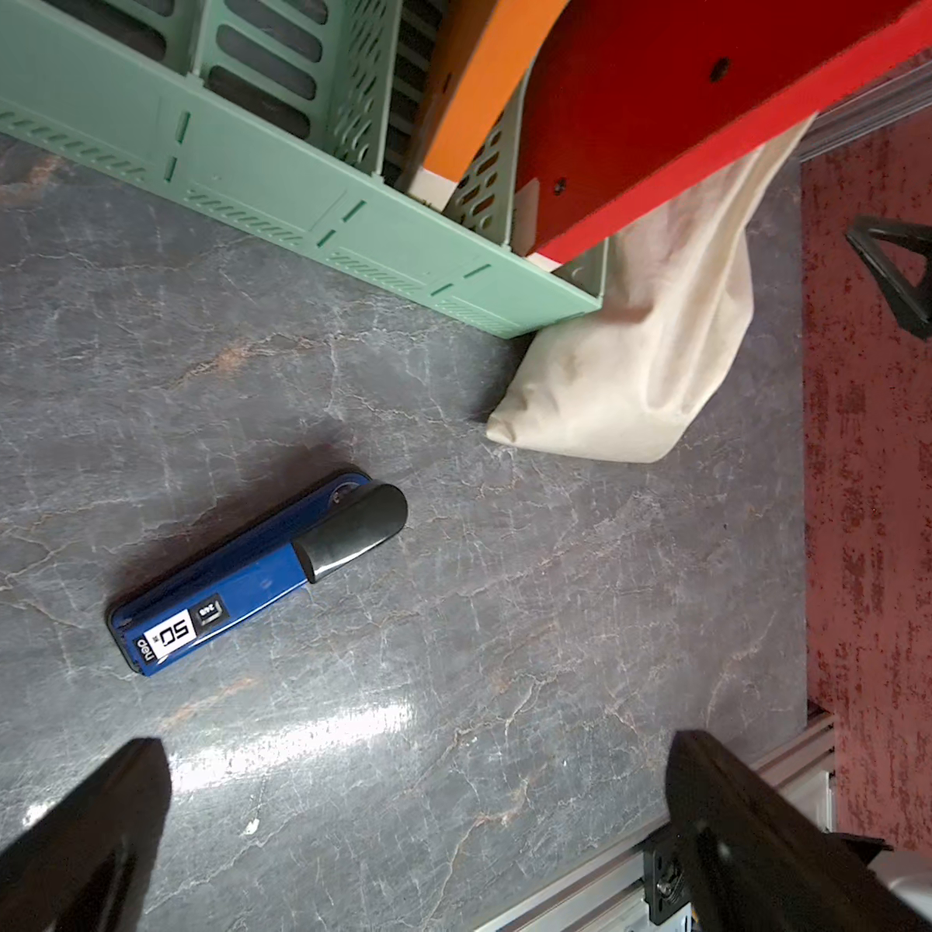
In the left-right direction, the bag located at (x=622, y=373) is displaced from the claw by 129 millimetres to the right.
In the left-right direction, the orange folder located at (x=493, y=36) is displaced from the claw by 26 millimetres to the right.
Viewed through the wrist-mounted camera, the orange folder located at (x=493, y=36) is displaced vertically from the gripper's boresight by 129 millimetres up.
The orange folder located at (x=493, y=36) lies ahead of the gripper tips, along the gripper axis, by 159 millimetres.
